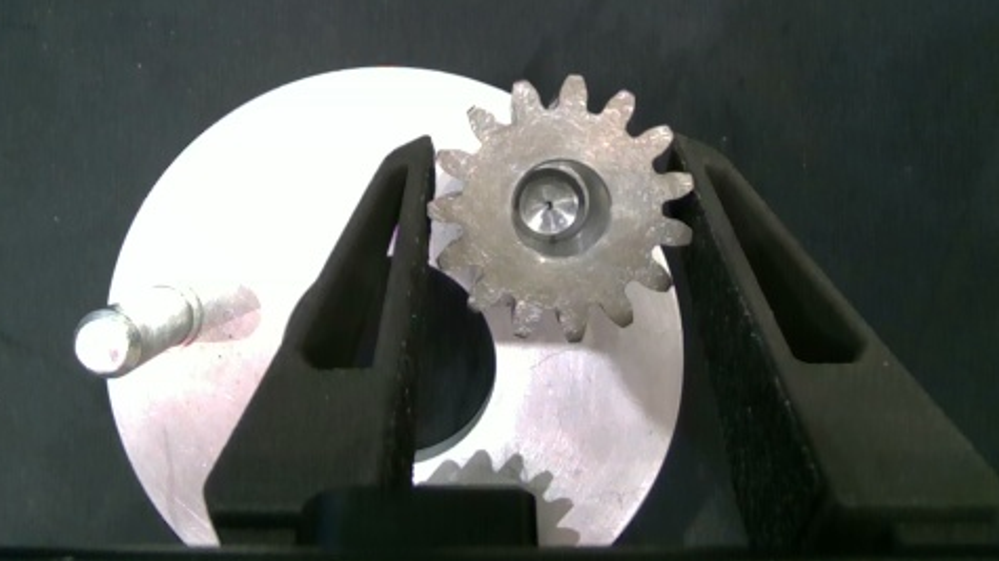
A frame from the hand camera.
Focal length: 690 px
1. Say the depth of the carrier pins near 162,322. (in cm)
14.6 cm.
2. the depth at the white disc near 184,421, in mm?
166 mm.
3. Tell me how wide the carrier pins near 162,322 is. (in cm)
1.3 cm.
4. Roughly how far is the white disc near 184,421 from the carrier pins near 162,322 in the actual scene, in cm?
3.5 cm.
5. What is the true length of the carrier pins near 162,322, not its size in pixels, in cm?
2.9 cm.
